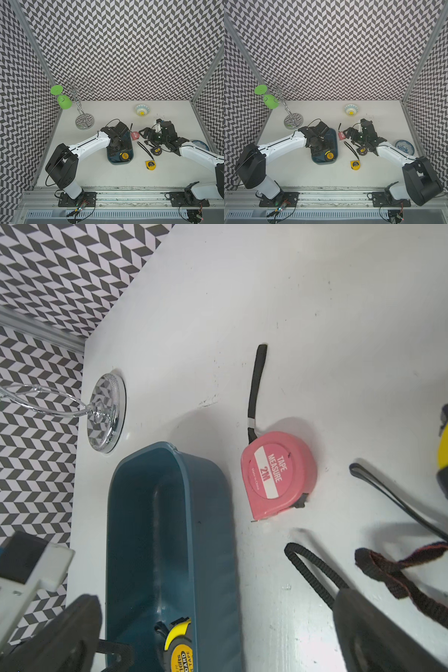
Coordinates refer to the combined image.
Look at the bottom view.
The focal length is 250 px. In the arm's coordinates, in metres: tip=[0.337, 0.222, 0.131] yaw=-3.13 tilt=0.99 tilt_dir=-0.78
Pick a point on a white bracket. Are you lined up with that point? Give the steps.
White bracket: at (17, 588)
Where the gripper would land if it went straight down: (323, 557)
Gap right in the image ≈ -0.156 m
Gap up in the image ≈ -0.025 m
Image right, in the arm's axes = (cos(yaw), sin(yaw)) = (cos(-3.13), sin(-3.13)) = (-1.000, -0.012)
Image up, in the arm's axes = (-sin(yaw), cos(yaw)) = (0.012, -1.000)
Move = gap right × image right + gap up × image up = -0.156 × (-1.000, -0.012) + (-0.025) × (0.012, -1.000) = (0.156, 0.027) m
Goal = tip + move = (0.337, 0.222) + (0.156, 0.027) = (0.493, 0.249) m
Distance to move = √(0.156² + 0.027²) = 0.158 m
Lined up (within 0.02 m)? 0.158 ≥ 0.02, so no
